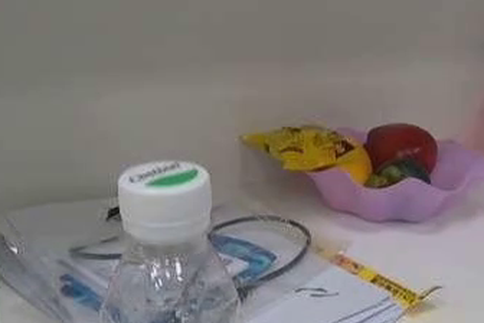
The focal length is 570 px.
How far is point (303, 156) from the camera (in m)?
0.57
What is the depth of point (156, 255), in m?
0.21
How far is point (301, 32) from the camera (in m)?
0.63
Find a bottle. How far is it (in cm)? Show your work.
Pixel: (172, 299)
Endpoints: (110, 280), (232, 280)
Apparent size = 232 - 110 = 122 px
True size ~ 4.8 cm
Depth = focal length * true size / apparent size = 570 * 4.8 / 122 = 22.4 cm
